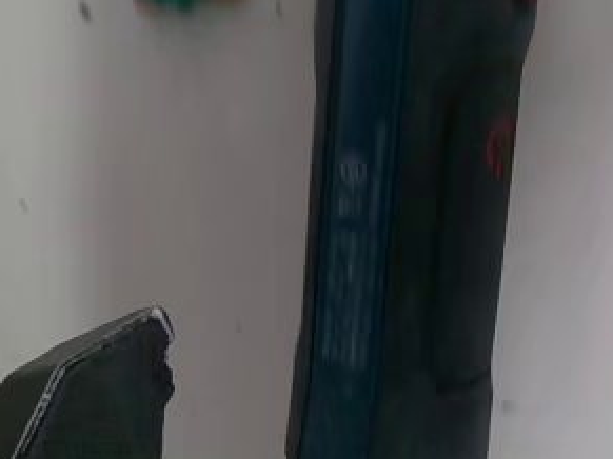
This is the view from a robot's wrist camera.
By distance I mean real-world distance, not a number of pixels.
The distance separating the spot at pixel (114,257) and the spot at pixel (563,220) is roughly 0.094 metres.
As far as I can tell, the electric screwdriver at (411,180) is 0.125 metres from the camera.
As the crow flies, the electric screwdriver at (411,180) to the spot at pixel (403,55) is 0.019 metres.
The distance from the camera to the spot at pixel (595,386) is 0.147 metres.
